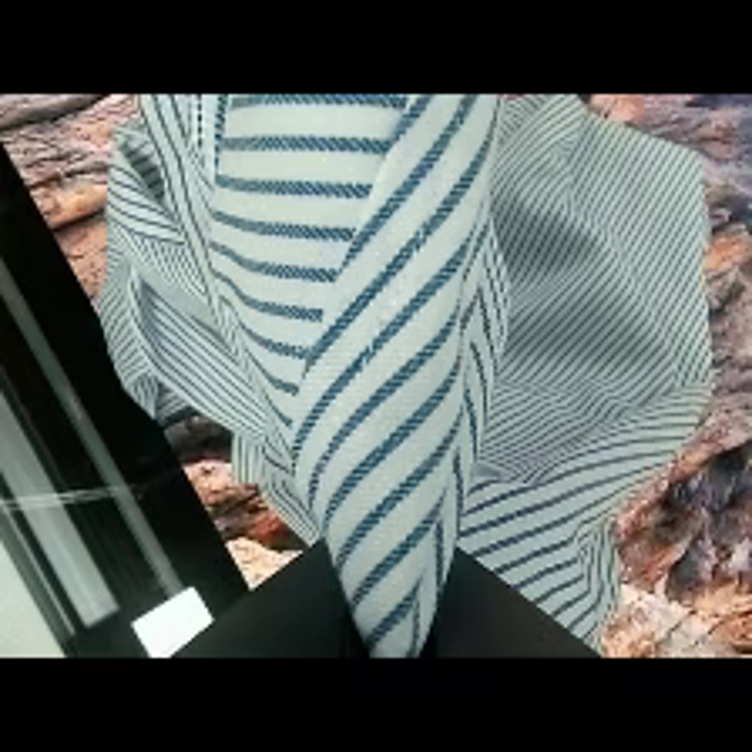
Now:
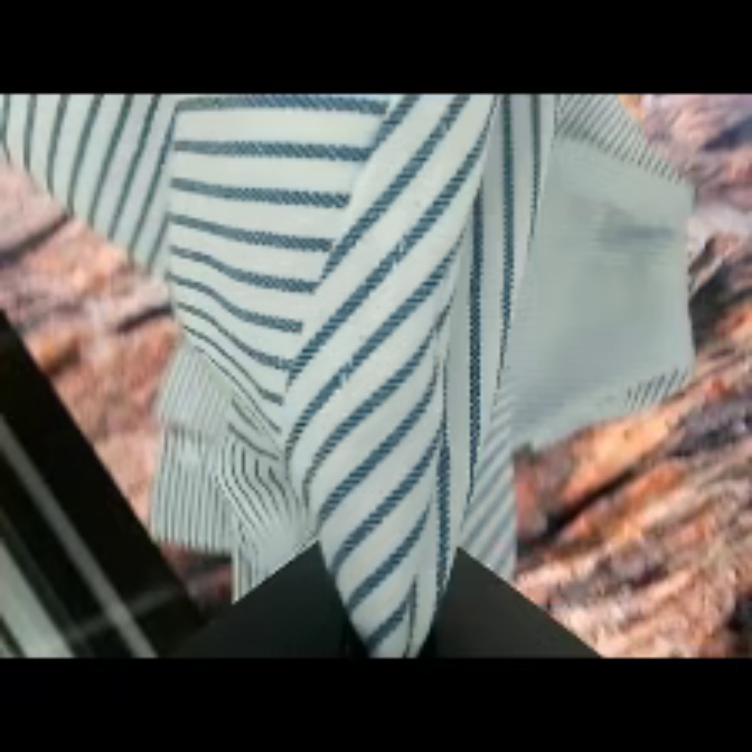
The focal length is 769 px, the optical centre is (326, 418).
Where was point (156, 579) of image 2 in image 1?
[144, 440]
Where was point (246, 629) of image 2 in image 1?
on the gripper
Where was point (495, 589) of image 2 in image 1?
on the gripper
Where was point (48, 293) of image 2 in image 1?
[71, 153]
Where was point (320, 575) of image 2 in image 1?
on the gripper
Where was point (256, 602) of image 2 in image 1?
on the gripper
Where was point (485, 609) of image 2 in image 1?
on the gripper
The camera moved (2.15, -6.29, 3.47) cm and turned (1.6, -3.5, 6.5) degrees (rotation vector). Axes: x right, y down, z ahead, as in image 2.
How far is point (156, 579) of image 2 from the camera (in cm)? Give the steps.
Same point in image 1: (144, 440)
Lens distortion: small
Corrected for the turn = (144, 440) rotated by (-1.6, 3.5, -6.5) degrees = (197, 479)
Shift in y = 479 - 579 = -100 px
Pixels from centre = 479 - 418 = 61 px
Depth = (focal length · move down - pixels from centre · move ahead) / shift = (769 · (-6.29) - 61 · 3.47) / (-100) = (-4837.01 - 211.67) / (-100) = -5048.68 / (-100) = 50.5 cm
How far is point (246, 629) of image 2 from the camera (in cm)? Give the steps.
Same point in image 1: it moves with the camera, so can't triangulate
Depth by eye ≈ 10.9 cm
